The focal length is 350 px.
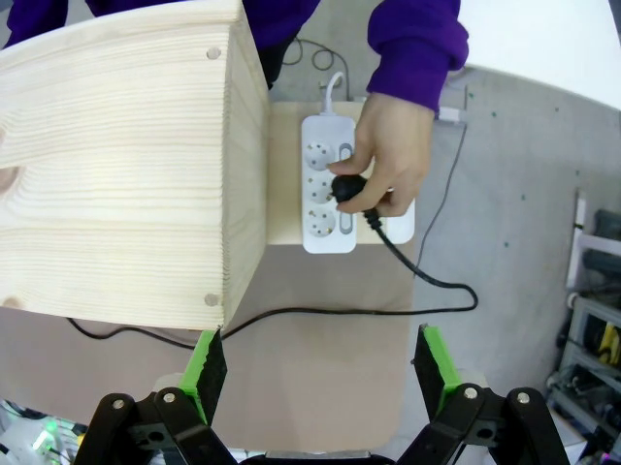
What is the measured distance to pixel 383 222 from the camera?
0.486 meters

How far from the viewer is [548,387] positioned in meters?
1.620

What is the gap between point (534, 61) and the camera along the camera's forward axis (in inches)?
20.30

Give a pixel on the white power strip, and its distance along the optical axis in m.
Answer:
(325, 208), 0.440 m

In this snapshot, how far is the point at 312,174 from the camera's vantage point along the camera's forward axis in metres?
0.434

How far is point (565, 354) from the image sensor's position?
1517mm

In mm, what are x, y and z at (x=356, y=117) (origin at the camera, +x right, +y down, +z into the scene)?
(63, -168, 462)

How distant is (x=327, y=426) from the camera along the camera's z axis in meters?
0.590

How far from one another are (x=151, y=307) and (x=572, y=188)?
1.966 m

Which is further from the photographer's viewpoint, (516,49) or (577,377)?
(577,377)

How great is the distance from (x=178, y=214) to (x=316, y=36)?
4.783ft

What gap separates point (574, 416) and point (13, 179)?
2216mm

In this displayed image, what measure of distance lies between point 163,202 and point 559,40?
0.783 metres

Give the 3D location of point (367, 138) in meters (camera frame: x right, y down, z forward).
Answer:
(0.052, -0.094, 0.313)

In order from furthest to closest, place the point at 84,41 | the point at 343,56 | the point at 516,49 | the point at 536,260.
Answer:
the point at 536,260
the point at 343,56
the point at 516,49
the point at 84,41

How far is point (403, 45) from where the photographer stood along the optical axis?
28.0cm

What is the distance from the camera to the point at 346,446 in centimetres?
59.8

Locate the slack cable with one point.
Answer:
(430, 311)

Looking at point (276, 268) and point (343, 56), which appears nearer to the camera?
point (276, 268)
